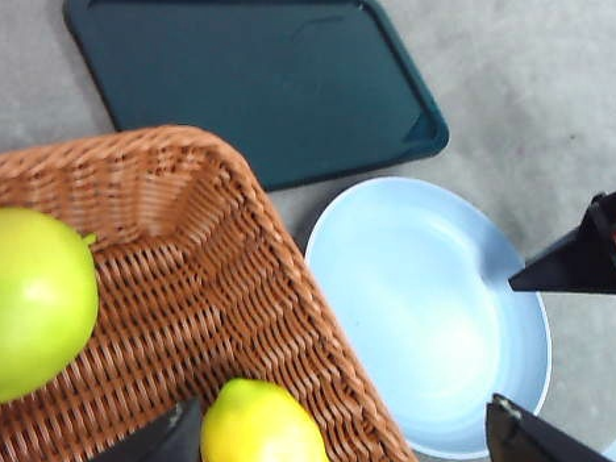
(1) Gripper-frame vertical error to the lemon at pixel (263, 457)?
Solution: Down by 3.4 inches.
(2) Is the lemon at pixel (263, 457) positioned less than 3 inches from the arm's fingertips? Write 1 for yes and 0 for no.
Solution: 0
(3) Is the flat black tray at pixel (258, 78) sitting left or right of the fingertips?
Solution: Left.
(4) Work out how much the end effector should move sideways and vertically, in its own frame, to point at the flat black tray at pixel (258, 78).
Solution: Left by 2.5 inches, up by 2.7 inches.
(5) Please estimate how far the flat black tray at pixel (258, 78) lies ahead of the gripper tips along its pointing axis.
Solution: 13.9 inches.
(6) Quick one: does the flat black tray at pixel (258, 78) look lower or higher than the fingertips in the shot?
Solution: Higher.
